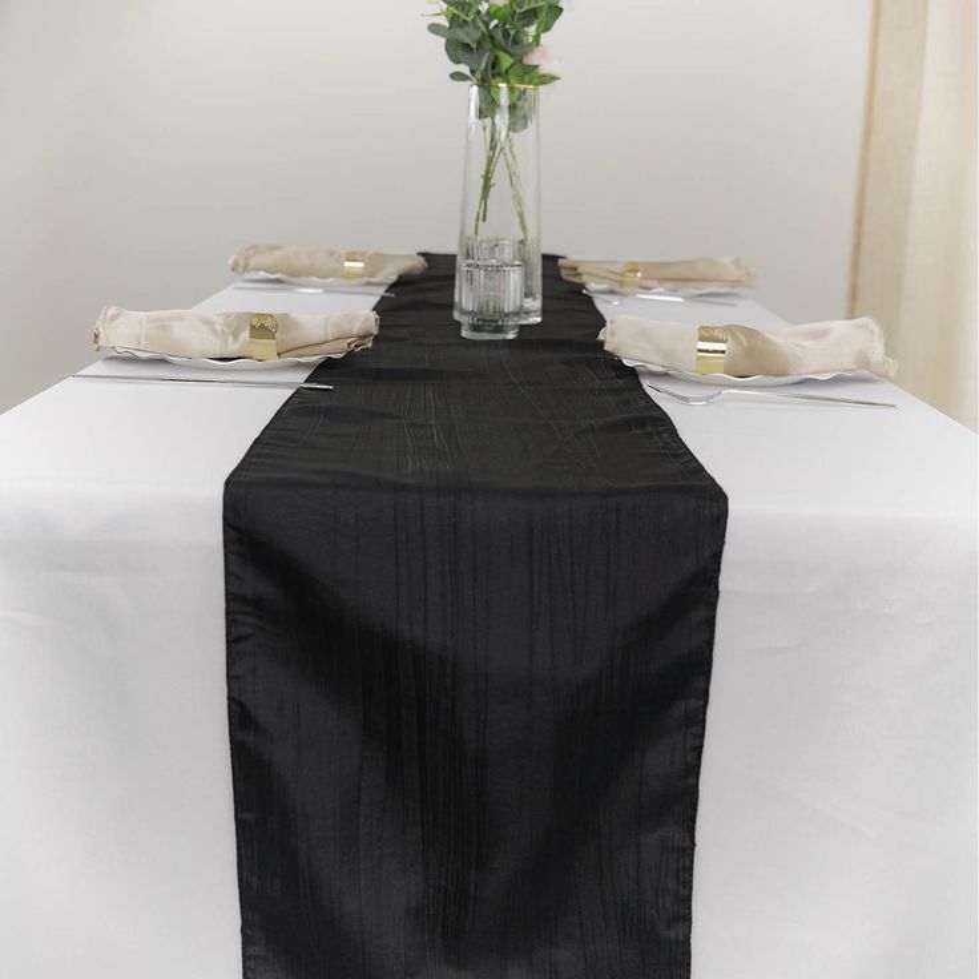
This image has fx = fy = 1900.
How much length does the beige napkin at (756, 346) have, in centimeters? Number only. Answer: 26.9
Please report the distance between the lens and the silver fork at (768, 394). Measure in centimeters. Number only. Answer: 163.6
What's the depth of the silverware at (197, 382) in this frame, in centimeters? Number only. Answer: 162.9
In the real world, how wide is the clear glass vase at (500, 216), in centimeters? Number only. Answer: 7.2
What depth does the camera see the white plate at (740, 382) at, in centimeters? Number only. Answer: 166.5
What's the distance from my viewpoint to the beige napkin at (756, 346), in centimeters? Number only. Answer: 169.2
